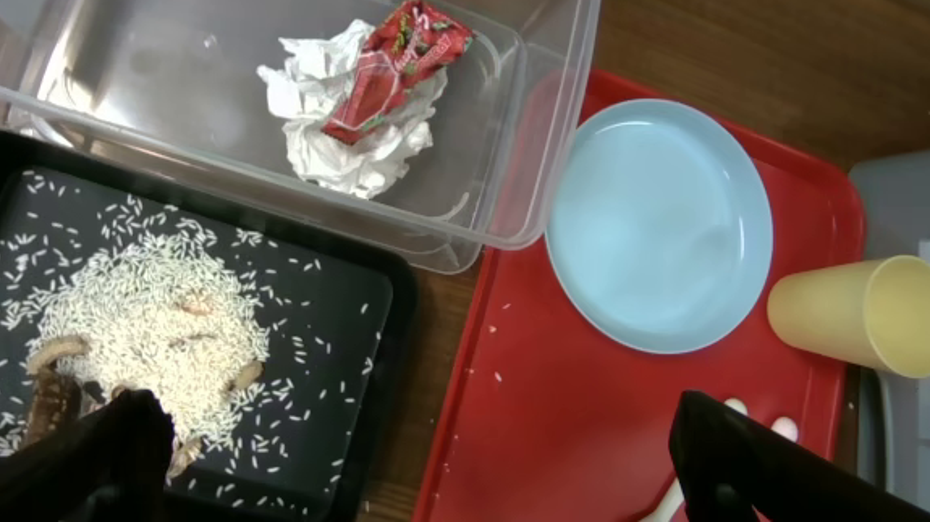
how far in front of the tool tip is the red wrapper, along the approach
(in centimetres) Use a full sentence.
The axial distance from the jaws to the red wrapper is 30.1 cm.
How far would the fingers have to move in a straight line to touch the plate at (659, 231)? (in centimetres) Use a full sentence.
The separation between the fingertips and the plate measures 35.1 cm.
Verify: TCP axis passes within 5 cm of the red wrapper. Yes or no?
Yes
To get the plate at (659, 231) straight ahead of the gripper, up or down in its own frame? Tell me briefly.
It's down in the gripper's frame.
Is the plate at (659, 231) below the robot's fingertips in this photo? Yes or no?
No.
